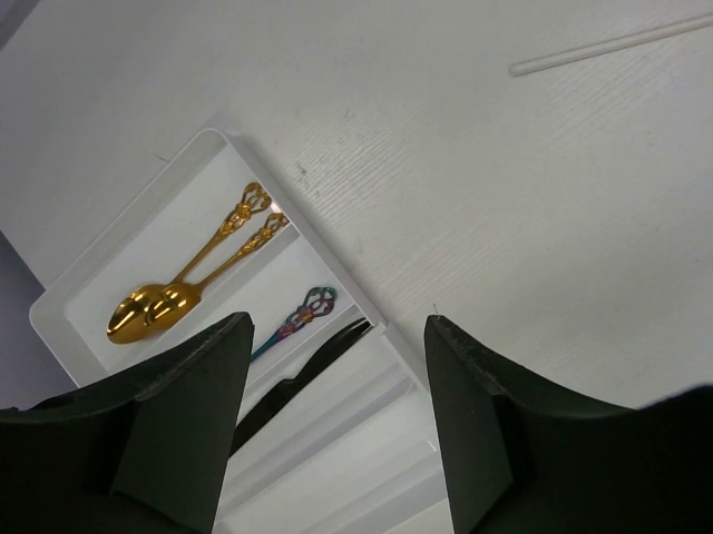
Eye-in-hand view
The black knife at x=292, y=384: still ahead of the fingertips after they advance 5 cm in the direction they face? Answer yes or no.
Yes.
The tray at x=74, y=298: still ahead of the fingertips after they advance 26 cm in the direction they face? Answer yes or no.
No.
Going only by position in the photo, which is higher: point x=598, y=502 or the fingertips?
In the photo, the fingertips appear higher than point x=598, y=502.
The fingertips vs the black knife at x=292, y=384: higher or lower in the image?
The fingertips are higher in the image.
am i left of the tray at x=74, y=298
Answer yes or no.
No.
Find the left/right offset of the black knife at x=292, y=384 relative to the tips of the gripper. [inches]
From here, 1.9 in to the left.
